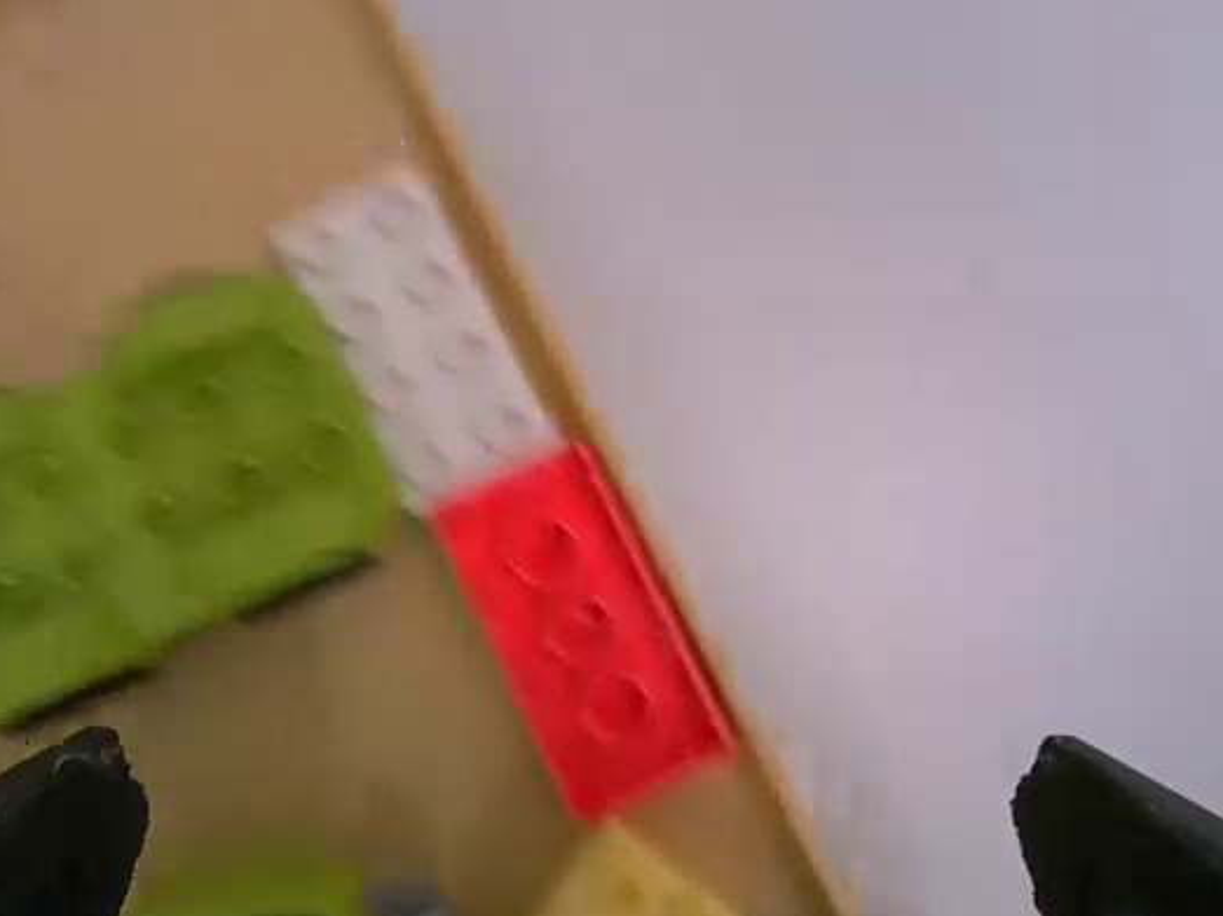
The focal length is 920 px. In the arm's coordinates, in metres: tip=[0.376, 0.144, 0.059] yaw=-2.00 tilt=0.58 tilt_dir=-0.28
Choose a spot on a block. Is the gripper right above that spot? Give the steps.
Block: pixel (610, 685)
Going straight down, the gripper lands at: (614, 684)
Gap right in the picture ≈ -0.001 m
Gap up in the picture ≈ 0.000 m
Picture right, in the arm's axes = (cos(yaw), sin(yaw)) = (cos(-2.00), sin(-2.00)) = (-0.416, -0.909)
Picture up, in the arm's axes = (-sin(yaw), cos(yaw)) = (0.909, -0.416)
Move = gap right × picture right + gap up × picture up = -0.001 × (-0.416, -0.909) + 0.000 × (0.909, -0.416) = (0.000, 0.001) m
Target = tip + move = (0.376, 0.144) + (0.000, 0.001) = (0.376, 0.145) m
Distance to move = √(0.000² + 0.001²) = 0.001 m
Lined up (within 0.02 m)? 0.001 < 0.02, so yes
